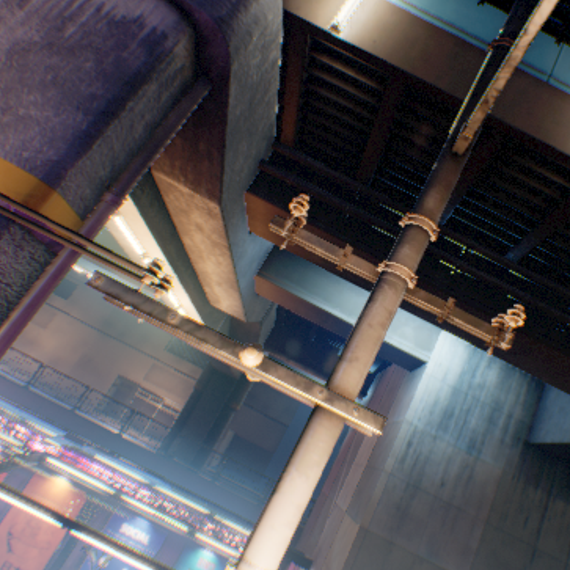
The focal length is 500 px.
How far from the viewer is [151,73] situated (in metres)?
6.49

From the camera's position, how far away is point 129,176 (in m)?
6.84

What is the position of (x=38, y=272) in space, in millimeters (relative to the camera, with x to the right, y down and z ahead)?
(-2909, -175, 6729)

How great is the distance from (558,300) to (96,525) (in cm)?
2280

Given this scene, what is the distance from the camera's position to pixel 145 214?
10.4 m

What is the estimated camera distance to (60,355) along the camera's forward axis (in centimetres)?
4767

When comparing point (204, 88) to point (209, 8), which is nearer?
point (209, 8)

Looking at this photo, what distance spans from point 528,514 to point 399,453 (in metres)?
4.08

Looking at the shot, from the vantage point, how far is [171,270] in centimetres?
1357

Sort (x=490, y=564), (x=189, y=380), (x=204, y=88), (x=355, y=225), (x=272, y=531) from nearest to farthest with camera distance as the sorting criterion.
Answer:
(x=272, y=531) → (x=204, y=88) → (x=355, y=225) → (x=490, y=564) → (x=189, y=380)

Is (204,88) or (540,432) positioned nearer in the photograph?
(204,88)

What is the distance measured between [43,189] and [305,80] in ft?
16.8

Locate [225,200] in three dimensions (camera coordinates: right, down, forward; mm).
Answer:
(-1019, -1585, 9543)

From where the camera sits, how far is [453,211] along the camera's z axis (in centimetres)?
953

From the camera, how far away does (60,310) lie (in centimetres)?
4885

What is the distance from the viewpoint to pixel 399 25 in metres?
7.58

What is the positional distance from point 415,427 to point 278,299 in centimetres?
600

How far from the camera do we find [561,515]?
13.6 metres

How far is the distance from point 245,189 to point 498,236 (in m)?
5.30

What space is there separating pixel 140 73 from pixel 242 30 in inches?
59.2

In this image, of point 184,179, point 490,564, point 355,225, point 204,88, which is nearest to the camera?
point 204,88

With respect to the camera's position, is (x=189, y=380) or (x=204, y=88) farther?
(x=189, y=380)

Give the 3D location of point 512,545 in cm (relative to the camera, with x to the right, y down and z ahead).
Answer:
(637, 724, 1338)
